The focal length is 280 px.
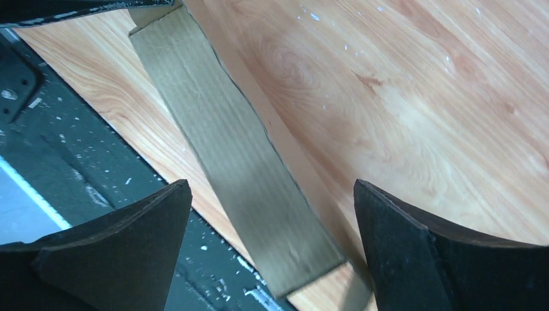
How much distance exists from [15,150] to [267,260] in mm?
327

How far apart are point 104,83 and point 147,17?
156 mm

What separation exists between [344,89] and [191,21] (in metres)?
0.140

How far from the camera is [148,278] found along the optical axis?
98mm

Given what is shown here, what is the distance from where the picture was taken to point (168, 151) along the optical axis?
28.0 cm

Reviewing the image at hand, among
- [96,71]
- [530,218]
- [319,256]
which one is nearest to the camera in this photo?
[319,256]

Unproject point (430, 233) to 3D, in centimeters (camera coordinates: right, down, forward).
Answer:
(4.3, 2.2, 7.5)

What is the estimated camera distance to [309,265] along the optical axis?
14.4cm

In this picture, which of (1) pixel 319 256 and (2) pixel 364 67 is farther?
(2) pixel 364 67

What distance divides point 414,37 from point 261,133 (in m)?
0.168

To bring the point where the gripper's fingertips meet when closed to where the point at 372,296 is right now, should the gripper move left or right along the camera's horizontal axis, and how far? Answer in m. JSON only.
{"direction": "right", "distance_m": 0.049}

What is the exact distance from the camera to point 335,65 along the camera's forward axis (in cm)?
24.2

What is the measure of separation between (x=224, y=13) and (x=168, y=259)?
0.220m

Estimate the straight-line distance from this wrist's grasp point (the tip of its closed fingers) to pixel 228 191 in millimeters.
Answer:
19

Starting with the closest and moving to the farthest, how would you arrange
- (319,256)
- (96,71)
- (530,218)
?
(319,256)
(530,218)
(96,71)

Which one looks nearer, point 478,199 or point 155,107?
point 478,199

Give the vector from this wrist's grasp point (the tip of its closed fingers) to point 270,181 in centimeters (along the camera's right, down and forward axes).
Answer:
(0.6, -0.3, 0.0)

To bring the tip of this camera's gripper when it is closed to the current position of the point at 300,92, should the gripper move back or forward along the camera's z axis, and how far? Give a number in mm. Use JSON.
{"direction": "forward", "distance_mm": 101}

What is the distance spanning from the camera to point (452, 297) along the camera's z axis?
6.6 cm

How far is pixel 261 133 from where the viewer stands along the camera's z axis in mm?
151

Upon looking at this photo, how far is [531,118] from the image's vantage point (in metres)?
0.221

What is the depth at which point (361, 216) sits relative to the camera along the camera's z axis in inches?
5.10

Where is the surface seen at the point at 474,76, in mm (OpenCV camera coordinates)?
(166, -63, 224)

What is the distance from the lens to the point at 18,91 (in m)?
0.290

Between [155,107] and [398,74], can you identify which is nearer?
[398,74]

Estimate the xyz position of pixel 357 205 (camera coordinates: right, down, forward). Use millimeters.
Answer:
(42, 26, 138)

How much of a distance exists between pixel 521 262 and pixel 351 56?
0.718ft
